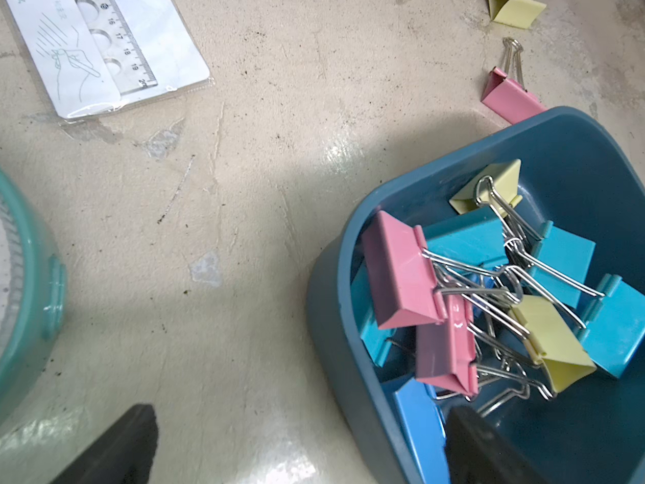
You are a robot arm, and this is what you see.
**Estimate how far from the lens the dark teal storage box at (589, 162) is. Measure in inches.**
Approximately 9.6 in.

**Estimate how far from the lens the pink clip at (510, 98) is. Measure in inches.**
Approximately 11.1 in.

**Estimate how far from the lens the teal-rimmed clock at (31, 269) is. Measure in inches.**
Approximately 4.5 in.

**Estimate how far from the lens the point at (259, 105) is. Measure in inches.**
Approximately 7.8 in.

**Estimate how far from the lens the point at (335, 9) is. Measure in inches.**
Approximately 9.5 in.

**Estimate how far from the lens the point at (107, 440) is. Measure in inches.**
Approximately 3.0 in.

